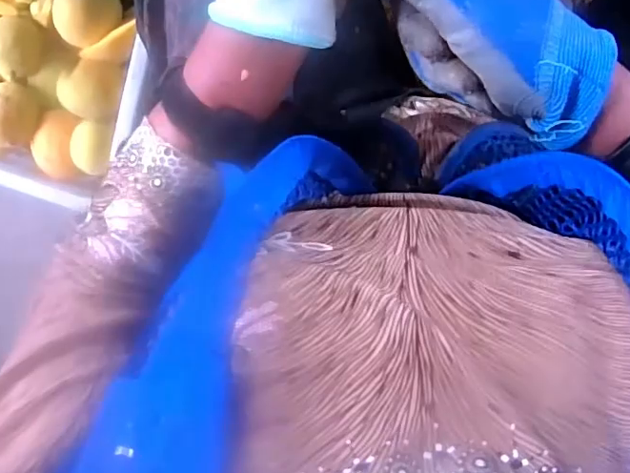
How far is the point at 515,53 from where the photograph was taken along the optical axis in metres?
0.241

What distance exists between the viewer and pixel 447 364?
7.97 inches

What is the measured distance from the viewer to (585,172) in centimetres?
22.3

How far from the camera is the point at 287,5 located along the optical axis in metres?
0.242

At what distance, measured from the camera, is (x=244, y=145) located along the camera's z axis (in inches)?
11.27

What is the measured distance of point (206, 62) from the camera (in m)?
0.267

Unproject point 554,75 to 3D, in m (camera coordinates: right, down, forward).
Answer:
(0.109, -0.070, 0.241)

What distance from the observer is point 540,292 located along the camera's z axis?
224 millimetres

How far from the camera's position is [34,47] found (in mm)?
535

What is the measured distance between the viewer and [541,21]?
23.6 centimetres

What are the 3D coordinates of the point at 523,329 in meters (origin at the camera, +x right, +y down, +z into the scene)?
(0.079, 0.035, 0.210)
